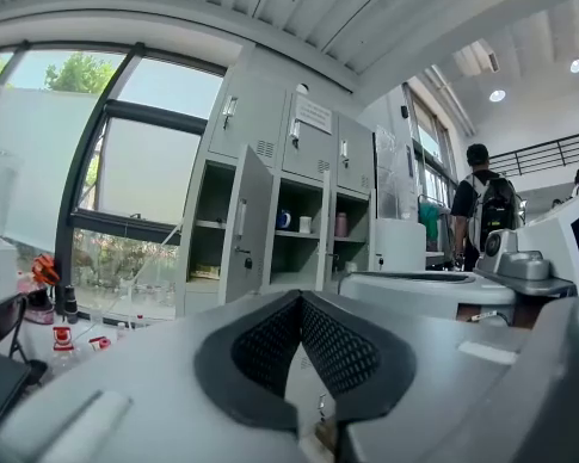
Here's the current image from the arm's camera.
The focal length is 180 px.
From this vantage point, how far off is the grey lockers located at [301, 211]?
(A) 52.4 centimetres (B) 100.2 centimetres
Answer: B
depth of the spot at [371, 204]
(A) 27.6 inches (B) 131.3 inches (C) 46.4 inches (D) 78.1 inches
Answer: A
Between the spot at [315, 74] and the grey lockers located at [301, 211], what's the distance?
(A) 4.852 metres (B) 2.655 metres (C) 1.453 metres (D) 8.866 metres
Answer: C
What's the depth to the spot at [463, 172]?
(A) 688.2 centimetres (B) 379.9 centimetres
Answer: B
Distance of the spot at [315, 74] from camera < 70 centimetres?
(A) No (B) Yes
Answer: A
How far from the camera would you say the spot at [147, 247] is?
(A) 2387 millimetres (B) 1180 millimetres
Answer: B
